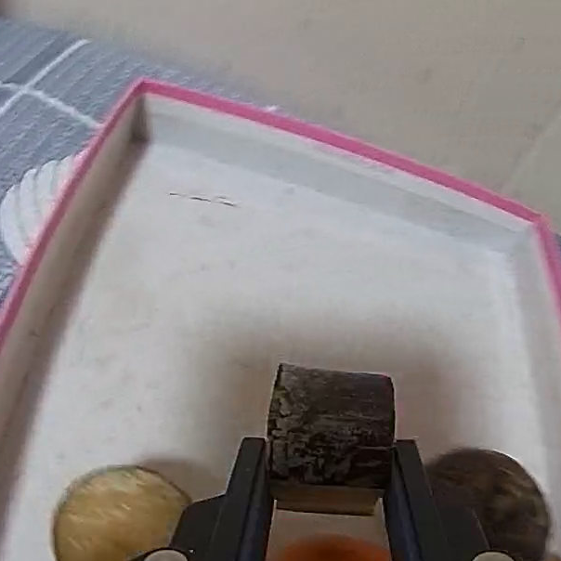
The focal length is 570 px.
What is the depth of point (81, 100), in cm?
22.7
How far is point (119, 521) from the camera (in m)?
0.115
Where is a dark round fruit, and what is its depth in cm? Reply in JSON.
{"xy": [493, 500], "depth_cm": 15.2}
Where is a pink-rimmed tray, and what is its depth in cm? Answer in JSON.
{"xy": [554, 263], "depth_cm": 23.5}
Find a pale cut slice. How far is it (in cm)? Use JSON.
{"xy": [117, 523], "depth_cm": 11.4}
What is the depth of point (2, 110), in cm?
20.8
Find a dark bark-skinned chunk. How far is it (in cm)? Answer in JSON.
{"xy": [331, 430], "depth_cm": 10.9}
